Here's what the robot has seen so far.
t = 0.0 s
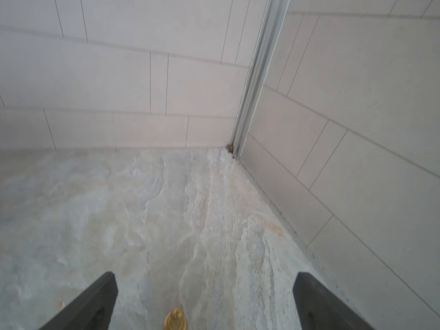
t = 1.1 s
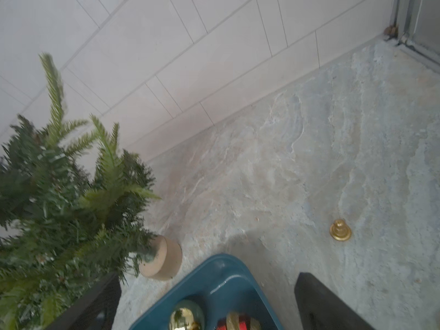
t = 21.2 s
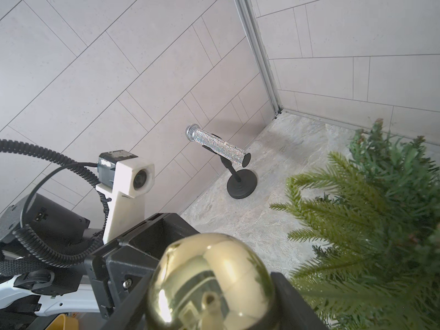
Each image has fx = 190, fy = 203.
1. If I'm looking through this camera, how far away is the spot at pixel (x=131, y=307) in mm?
65
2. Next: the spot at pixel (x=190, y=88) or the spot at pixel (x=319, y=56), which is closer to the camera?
spot at pixel (x=319, y=56)
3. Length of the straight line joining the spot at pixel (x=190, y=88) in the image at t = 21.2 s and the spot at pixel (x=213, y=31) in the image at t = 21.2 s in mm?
178
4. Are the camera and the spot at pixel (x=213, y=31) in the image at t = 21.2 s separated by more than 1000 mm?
no
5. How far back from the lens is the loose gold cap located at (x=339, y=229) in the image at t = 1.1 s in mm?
262
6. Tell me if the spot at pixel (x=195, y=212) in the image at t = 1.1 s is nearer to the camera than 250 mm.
no
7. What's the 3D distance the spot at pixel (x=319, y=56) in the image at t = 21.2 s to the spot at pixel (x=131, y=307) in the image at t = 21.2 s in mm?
658
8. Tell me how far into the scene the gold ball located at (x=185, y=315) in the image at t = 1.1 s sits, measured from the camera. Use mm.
269
